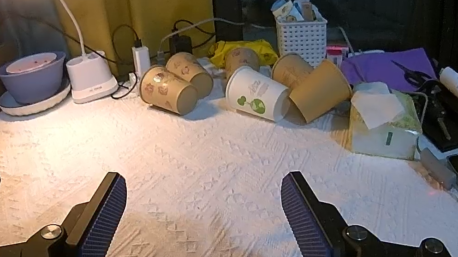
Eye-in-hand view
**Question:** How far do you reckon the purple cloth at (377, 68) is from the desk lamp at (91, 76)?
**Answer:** The segment joining the purple cloth at (377, 68) and the desk lamp at (91, 76) has a length of 22.9 inches.

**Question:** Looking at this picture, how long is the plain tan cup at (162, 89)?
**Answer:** The real-world length of the plain tan cup at (162, 89) comes to approximately 3.9 inches.

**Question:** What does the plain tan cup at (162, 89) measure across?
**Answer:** Width-wise, the plain tan cup at (162, 89) comes in at 2.2 inches.

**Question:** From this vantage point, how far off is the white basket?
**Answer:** As far as I can tell, the white basket is 20.5 inches from the camera.

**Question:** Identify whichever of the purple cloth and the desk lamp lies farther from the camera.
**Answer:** Between the desk lamp and the purple cloth, the one that lies farther from the camera is the desk lamp.

